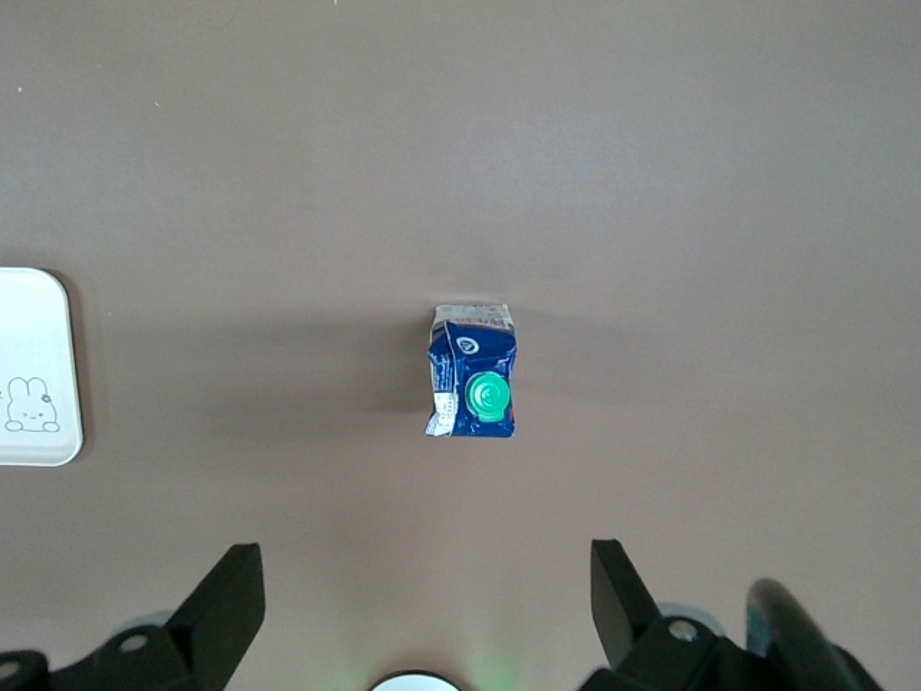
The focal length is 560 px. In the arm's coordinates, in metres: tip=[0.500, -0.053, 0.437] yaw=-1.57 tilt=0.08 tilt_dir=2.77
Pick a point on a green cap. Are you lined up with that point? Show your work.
Green cap: at (487, 392)
Where the gripper would land: (455, 367)
Offset right in the picture ≈ 0.023 m
Offset up in the picture ≈ -0.018 m
Picture right, in the arm's axes = (cos(yaw), sin(yaw)) = (cos(-1.57), sin(-1.57)) = (0.001, -1.000)
Picture up, in the arm's axes = (-sin(yaw), cos(yaw)) = (1.000, 0.001)
Move = offset right × picture right + offset up × picture up = 0.023 × (0.001, -1.000) + (-0.018) × (1.000, 0.001) = (-0.018, -0.023) m
Goal = tip + move = (0.500, -0.053) + (-0.018, -0.023) = (0.482, -0.076) m
Length of the move = √((-0.018)² + (-0.023)²) = 0.029 m
Lined up (within 0.02 m)? 0.029 ≥ 0.02, so no
